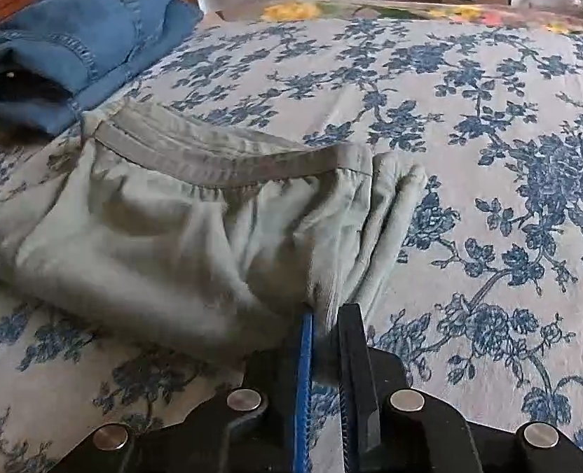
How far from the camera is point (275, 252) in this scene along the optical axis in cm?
17.8

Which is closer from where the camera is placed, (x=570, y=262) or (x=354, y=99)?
(x=570, y=262)

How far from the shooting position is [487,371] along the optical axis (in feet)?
0.518

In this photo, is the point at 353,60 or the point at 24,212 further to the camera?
the point at 353,60

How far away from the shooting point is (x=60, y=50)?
1.094ft

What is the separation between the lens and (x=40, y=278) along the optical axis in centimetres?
19.1

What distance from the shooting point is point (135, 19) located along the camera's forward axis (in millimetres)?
361

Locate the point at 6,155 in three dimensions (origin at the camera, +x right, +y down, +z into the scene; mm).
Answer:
(-291, -79, 382)

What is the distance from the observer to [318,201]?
0.199m

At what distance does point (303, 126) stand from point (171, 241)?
0.153 metres

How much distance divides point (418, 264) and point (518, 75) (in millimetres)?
237

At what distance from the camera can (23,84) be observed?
14.49 inches

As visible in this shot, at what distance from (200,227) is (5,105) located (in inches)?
13.02

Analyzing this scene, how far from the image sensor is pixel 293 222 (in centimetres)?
19.2

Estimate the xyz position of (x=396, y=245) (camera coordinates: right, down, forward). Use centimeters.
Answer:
(4.8, 0.4, 19.9)

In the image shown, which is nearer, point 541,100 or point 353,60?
point 541,100

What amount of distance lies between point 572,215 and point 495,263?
0.203 ft

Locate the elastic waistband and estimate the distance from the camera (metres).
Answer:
(228, 162), 0.221 metres
